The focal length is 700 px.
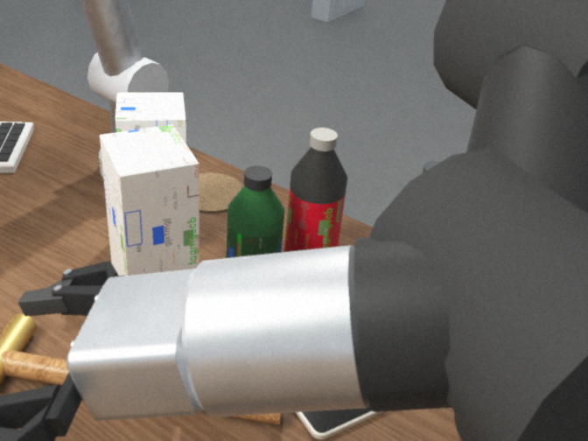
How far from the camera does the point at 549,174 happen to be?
0.31 meters

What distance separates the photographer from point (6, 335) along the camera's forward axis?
2.300 feet

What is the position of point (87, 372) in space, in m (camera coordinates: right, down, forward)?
(-0.092, 0.068, 0.314)

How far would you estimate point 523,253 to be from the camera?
0.27 metres

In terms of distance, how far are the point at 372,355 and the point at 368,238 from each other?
6.1 cm

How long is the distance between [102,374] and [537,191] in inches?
8.13

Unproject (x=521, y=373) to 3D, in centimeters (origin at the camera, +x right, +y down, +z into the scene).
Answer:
(8.1, 5.4, 25.1)

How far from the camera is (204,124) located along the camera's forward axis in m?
2.48

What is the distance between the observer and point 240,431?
0.66 metres

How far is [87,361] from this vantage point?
0.31 meters

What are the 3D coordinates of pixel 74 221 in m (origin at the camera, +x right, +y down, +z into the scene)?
(-0.284, 0.002, 0.907)

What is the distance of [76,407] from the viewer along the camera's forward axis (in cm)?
32.2

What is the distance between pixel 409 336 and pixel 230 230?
1.640 feet

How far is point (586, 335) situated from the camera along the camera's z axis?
0.24 meters

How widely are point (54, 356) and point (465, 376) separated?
549mm

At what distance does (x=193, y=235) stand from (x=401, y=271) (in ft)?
1.28

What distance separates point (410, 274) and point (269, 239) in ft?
1.57

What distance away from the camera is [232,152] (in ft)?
7.67
